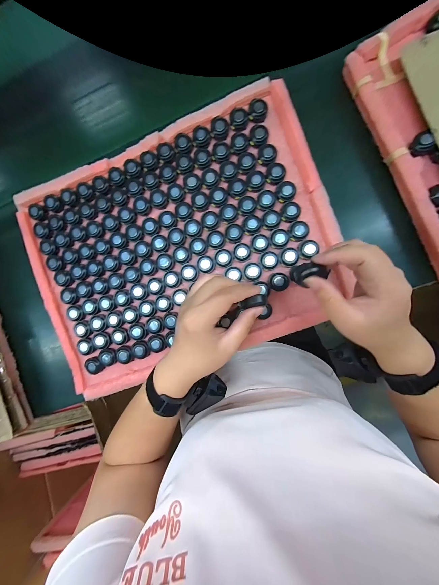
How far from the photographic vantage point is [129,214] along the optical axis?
0.317m

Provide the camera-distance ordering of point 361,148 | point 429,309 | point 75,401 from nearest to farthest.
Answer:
point 361,148 → point 75,401 → point 429,309

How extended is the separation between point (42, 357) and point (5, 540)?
0.848 meters

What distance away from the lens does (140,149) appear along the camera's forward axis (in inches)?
12.83

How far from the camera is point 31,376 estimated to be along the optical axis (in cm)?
38.1

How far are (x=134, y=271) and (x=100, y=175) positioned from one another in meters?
0.174

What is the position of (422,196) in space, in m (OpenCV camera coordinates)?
(0.281, -0.132, 0.266)

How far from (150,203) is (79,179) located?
0.138 m

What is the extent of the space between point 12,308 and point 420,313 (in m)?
0.994

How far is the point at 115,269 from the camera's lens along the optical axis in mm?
328

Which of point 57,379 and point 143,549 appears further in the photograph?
point 57,379

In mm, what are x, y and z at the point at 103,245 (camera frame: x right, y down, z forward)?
(-197, -79, 324)

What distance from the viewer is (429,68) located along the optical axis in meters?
0.305

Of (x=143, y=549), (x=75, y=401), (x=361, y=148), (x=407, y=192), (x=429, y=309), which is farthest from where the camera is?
(x=429, y=309)

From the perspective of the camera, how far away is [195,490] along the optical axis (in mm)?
182

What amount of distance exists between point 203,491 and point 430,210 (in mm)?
436

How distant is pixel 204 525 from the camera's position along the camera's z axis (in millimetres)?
159

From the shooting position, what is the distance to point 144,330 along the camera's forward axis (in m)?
0.319

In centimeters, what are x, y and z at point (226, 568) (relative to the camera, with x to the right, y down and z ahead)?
(0.5, 19.6, 13.6)

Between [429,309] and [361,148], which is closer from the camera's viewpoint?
[361,148]

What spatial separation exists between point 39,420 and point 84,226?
2.152 feet

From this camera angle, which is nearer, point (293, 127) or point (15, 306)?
point (293, 127)

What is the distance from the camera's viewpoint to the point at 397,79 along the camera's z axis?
0.280m
